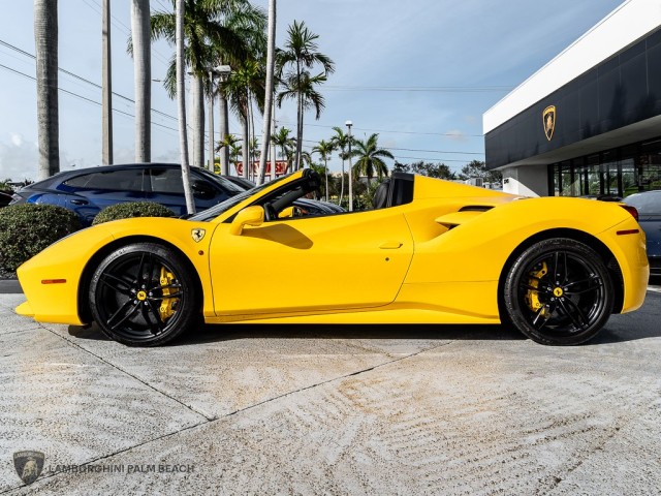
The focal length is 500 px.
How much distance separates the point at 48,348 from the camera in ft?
10.8

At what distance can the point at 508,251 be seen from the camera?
3.23m

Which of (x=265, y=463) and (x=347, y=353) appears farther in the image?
(x=347, y=353)

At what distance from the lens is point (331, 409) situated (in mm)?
2293

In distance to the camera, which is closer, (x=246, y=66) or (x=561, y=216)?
(x=561, y=216)

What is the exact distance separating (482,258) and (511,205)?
0.42 metres

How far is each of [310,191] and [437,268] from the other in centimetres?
108

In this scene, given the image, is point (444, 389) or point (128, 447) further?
point (444, 389)

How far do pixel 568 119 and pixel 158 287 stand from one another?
64.6ft

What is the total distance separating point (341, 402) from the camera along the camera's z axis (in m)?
2.38

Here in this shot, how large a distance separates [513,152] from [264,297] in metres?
25.4

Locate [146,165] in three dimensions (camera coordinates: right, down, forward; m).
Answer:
(-2.88, -1.28, 7.77)

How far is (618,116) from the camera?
15.3 m

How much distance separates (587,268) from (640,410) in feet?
3.86

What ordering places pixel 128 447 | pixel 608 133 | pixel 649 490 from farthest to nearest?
pixel 608 133 > pixel 128 447 > pixel 649 490

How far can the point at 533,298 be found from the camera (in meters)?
3.28

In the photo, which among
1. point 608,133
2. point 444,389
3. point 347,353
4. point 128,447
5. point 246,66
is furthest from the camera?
point 246,66

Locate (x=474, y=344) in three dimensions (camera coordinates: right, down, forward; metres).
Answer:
(0.97, 0.65, 3.34)

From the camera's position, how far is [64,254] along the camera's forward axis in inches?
130

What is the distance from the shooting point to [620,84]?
1529 cm

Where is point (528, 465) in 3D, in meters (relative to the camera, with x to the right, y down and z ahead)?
(0.71, 0.78, 1.79)

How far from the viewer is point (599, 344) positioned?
333 centimetres

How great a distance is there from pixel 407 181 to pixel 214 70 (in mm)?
19353
